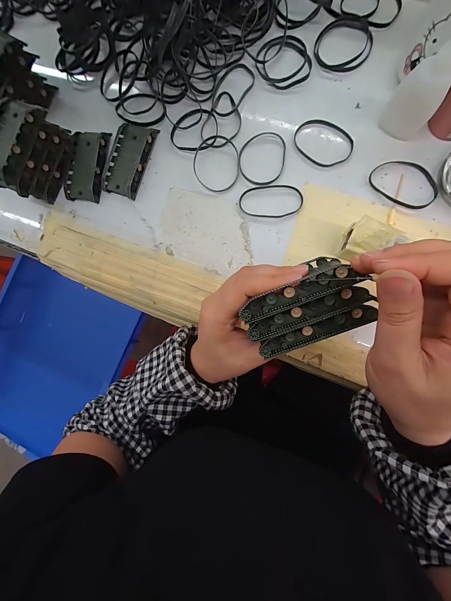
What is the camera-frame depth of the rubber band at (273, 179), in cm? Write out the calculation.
Edges: (263, 131), (263, 186)
Real size across the view ≈ 6.5 cm
Size in pixels = 186 − 131 = 55 px
Focal length ≈ 240 px
Distance from the camera = focal length × real size ÷ size in pixels = 240 × 6.5 ÷ 55 = 28.4 cm
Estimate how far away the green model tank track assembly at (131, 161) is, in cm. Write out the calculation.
Edges: (139, 126), (115, 193)
Real size across the view ≈ 9.3 cm
Size in pixels = √((139 − 115)² + (193 − 126)²) = 71 px
Distance from the camera = focal length × real size ÷ size in pixels = 240 × 9.3 ÷ 71 = 31.4 cm
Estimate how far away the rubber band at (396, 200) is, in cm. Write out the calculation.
Edges: (369, 184), (436, 184)
Real size across the view ≈ 7.4 cm
Size in pixels = 436 − 369 = 67 px
Distance from the camera = focal length × real size ÷ size in pixels = 240 × 7.4 ÷ 67 = 26.5 cm
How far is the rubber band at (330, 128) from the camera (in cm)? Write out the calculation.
Edges: (293, 142), (354, 142)
Real size across the view ≈ 7.0 cm
Size in pixels = 354 − 293 = 61 px
Distance from the camera = focal length × real size ÷ size in pixels = 240 × 7.0 ÷ 61 = 27.5 cm
